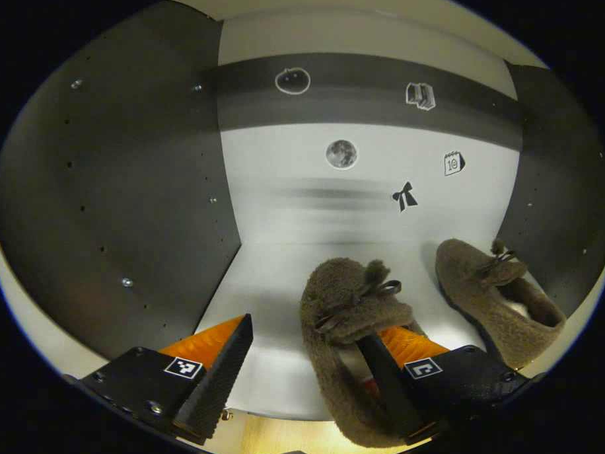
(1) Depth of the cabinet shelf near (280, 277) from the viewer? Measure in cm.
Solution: 27.2cm.
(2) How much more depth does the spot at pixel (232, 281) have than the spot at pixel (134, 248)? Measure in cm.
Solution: 15.0cm.
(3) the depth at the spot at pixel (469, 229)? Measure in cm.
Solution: 29.1cm.
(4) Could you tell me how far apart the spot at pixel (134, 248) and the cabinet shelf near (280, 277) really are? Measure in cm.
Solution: 19.0cm.
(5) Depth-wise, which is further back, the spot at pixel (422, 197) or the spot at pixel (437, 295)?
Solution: The spot at pixel (422, 197).
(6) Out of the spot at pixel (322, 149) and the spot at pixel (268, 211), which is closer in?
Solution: The spot at pixel (322, 149).
